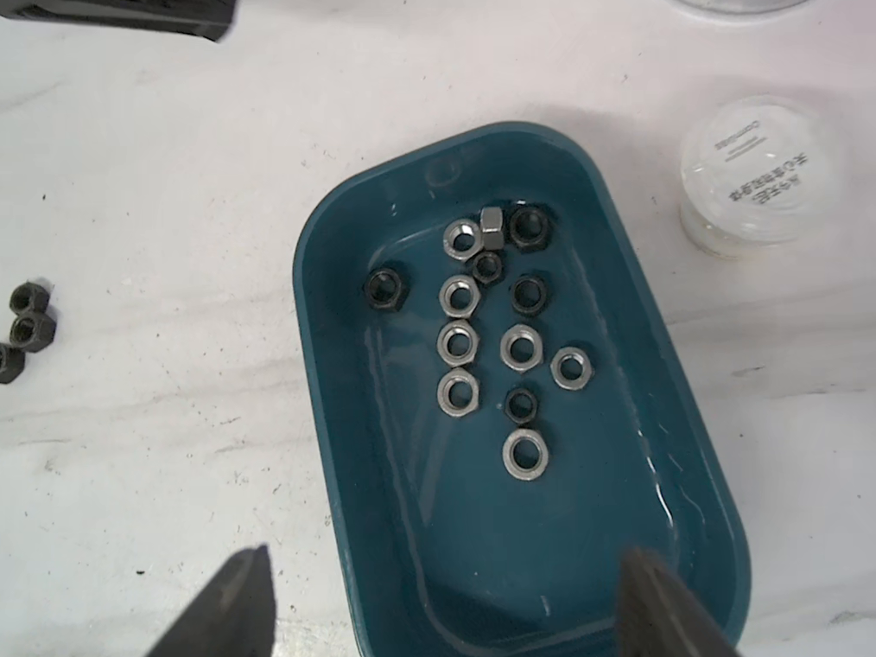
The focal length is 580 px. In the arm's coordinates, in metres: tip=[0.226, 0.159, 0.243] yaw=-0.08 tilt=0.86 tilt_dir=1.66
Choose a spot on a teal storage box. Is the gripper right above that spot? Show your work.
Teal storage box: pixel (534, 583)
Going straight down, the gripper lands at: (532, 526)
Offset right in the picture ≈ 0.000 m
Offset up in the picture ≈ -0.025 m
Picture right, in the arm's axes = (cos(yaw), sin(yaw)) = (cos(-0.08), sin(-0.08)) = (0.997, -0.080)
Picture up, in the arm's axes = (-sin(yaw), cos(yaw)) = (0.080, 0.997)
Move = offset right * picture right + offset up * picture up = 0.000 * (0.997, -0.080) + (-0.025) * (0.080, 0.997) = (-0.002, -0.025) m
Goal = tip + move = (0.226, 0.159) + (-0.002, -0.025) = (0.224, 0.134) m
Distance to move = sqrt((-0.002)^2 + (-0.025)^2) = 0.025 m
Lined up (within 0.02 m)? 0.025 >= 0.02, so no
